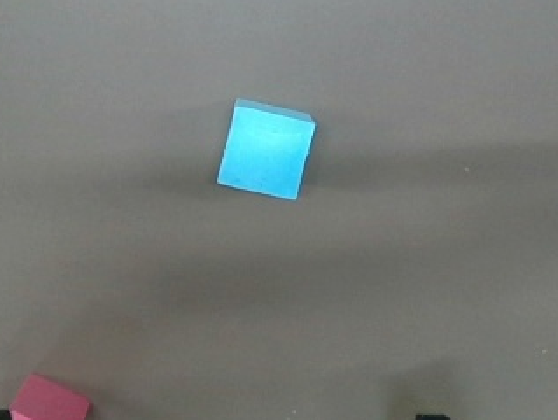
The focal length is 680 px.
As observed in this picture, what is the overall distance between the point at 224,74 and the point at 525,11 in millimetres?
246

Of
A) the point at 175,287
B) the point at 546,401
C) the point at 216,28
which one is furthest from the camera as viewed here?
the point at 546,401

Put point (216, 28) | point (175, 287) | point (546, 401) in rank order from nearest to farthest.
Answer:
point (216, 28)
point (175, 287)
point (546, 401)

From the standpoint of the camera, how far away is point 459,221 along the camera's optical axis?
58.3 centimetres

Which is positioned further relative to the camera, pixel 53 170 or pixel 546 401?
pixel 546 401

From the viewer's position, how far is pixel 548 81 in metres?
0.555

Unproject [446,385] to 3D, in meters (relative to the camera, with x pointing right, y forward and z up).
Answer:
(0.151, 0.624, -0.158)

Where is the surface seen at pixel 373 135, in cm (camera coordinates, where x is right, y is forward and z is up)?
(7.7, 55.9, 6.2)

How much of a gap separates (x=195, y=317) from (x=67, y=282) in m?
0.114

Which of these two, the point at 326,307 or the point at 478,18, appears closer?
the point at 478,18

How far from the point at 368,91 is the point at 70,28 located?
0.243 metres

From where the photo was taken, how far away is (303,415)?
2.051 ft

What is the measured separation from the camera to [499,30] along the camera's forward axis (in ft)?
1.777

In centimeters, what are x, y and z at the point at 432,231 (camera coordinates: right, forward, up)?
(13.1, 58.4, -1.8)

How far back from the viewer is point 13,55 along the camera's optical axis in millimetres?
526

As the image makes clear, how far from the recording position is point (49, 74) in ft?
1.744

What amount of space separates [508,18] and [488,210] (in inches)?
6.29

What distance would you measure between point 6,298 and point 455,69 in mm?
425

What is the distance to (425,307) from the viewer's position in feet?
1.977

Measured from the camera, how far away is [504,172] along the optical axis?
1.881 ft

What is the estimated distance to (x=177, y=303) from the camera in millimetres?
590

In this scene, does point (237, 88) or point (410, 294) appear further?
point (410, 294)

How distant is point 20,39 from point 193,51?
0.137 m
